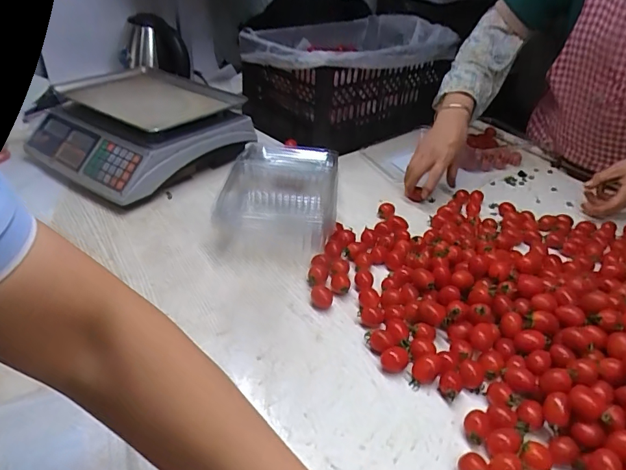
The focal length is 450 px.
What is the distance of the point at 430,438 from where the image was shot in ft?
1.452

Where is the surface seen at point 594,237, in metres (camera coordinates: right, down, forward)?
(0.445, 0.004, 0.711)

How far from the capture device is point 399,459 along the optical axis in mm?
425

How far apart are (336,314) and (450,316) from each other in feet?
0.472

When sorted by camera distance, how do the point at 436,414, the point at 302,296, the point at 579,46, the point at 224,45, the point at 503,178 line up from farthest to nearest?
1. the point at 224,45
2. the point at 503,178
3. the point at 579,46
4. the point at 302,296
5. the point at 436,414

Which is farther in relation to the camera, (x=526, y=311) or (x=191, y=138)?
(x=191, y=138)

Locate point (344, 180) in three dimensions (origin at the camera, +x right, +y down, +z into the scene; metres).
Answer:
(0.068, -0.117, 0.973)

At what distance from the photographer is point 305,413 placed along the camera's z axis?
1.531ft

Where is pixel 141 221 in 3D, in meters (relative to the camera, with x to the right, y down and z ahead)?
(-0.294, -0.024, 0.769)

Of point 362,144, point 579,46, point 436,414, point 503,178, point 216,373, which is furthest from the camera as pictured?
point 362,144

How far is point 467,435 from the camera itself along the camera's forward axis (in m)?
0.446

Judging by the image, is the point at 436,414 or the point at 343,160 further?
the point at 343,160

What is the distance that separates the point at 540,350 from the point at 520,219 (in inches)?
12.34

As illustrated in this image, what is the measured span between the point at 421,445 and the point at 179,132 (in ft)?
2.153

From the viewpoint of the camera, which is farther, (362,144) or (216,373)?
(362,144)

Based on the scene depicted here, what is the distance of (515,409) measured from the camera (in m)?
0.452

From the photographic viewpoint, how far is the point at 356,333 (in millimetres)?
560

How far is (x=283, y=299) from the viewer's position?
0.607 metres

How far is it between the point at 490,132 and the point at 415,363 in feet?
2.453

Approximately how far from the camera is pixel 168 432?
0.277m

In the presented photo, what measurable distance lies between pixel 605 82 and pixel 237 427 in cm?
77.7

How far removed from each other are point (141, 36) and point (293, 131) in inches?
18.74

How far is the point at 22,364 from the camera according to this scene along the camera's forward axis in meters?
0.277
